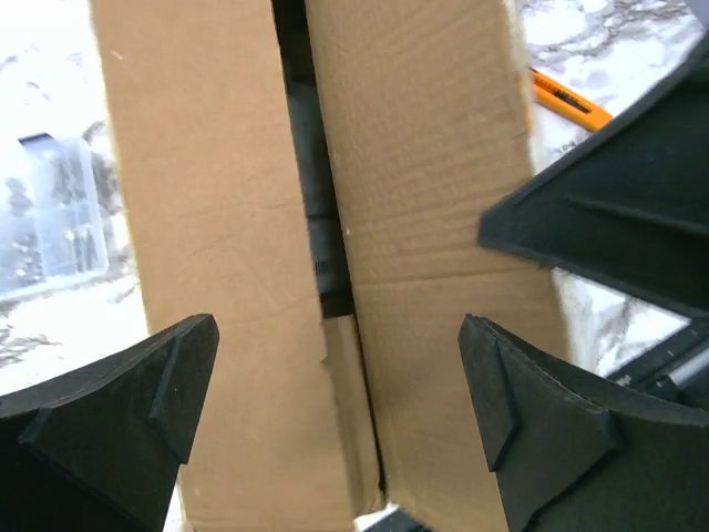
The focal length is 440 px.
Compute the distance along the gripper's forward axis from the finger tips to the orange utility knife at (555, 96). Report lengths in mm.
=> 335 mm
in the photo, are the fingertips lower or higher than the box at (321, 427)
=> higher
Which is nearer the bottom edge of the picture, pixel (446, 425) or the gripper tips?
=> pixel (446, 425)
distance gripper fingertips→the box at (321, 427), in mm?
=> 105 mm
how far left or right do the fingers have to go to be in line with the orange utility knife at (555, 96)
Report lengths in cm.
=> right 20.8 cm
